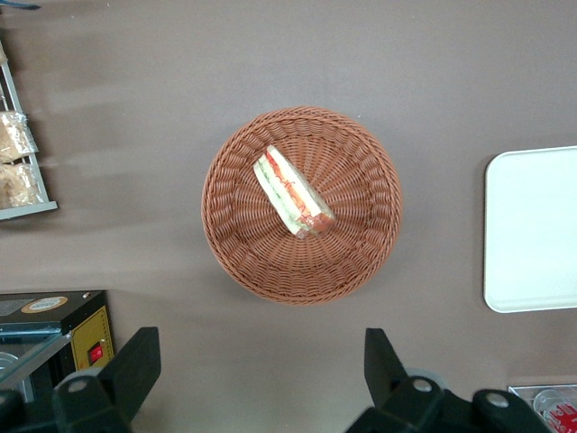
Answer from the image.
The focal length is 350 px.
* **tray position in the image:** (533, 230)
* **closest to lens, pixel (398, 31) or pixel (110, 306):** pixel (398, 31)
